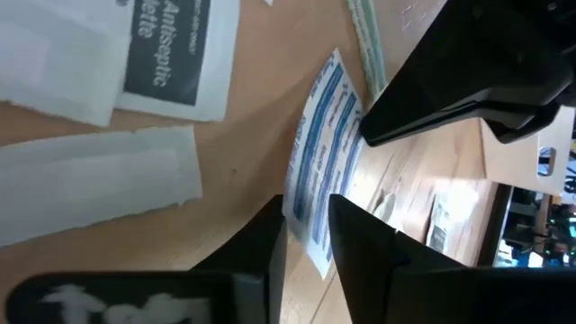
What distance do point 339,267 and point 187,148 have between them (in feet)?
0.18

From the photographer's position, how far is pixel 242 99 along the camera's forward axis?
3.46 inches

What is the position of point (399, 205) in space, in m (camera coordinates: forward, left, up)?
(0.182, -0.070, -0.028)

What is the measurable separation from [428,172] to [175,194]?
19.2cm

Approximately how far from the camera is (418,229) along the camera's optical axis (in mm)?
215

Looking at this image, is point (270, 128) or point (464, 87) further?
point (464, 87)

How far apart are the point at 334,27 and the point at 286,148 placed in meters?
0.05

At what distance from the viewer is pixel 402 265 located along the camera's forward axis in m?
0.06

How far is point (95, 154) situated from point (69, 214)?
1.3 centimetres

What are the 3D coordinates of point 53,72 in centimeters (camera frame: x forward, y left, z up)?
(5.5, 4.4, 1.6)

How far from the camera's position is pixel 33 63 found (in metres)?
0.05

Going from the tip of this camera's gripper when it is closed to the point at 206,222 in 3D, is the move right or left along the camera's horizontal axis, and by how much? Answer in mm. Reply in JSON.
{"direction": "left", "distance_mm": 34}

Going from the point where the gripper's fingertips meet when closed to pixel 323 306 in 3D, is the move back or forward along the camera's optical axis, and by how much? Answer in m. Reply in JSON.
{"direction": "forward", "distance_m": 0.026}

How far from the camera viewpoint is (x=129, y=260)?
70 mm

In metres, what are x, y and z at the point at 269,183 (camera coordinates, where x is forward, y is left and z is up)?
(0.100, 0.006, -0.008)

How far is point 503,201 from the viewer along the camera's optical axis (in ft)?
1.57

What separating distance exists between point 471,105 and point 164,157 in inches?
4.96

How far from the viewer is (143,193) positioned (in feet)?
0.23

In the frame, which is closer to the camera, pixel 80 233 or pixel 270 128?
pixel 80 233

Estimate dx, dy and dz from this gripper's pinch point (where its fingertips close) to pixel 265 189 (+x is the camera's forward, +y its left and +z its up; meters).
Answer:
(-0.010, 0.018, 0.009)

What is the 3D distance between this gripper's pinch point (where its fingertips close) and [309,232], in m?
0.02

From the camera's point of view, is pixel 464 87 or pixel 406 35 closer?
pixel 464 87

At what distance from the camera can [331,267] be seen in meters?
0.14

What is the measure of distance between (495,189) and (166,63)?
51.1 centimetres

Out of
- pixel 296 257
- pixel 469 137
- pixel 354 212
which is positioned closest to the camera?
pixel 354 212

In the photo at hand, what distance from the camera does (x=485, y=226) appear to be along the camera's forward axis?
41.8 centimetres

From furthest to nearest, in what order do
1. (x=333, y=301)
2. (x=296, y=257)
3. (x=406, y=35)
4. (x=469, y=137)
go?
(x=469, y=137), (x=406, y=35), (x=333, y=301), (x=296, y=257)
